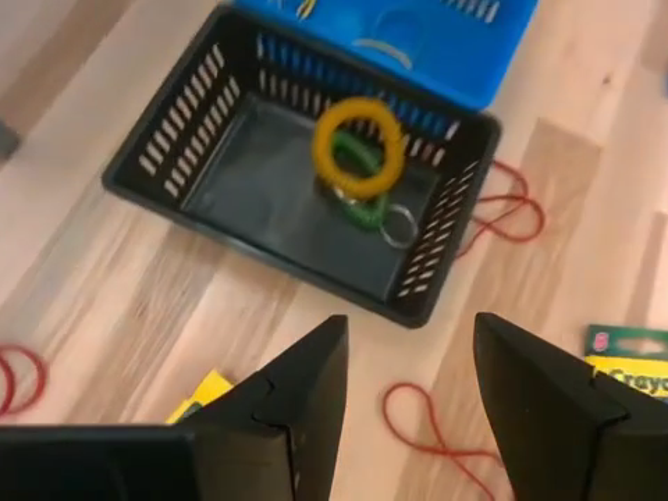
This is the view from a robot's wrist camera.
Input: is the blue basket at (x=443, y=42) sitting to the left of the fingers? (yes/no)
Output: No
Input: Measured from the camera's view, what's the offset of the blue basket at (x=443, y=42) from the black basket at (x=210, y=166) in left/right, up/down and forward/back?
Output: 13.7 cm right, 8.8 cm up, 3.6 cm forward
